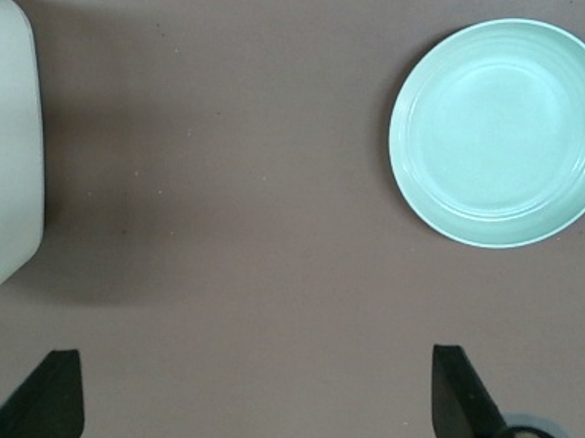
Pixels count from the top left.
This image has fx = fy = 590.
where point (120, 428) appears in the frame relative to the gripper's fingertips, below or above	Below
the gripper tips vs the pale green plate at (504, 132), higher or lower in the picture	Lower
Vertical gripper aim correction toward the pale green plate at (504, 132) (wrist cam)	Up
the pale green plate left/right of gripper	Right
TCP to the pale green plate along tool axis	0.357 meters
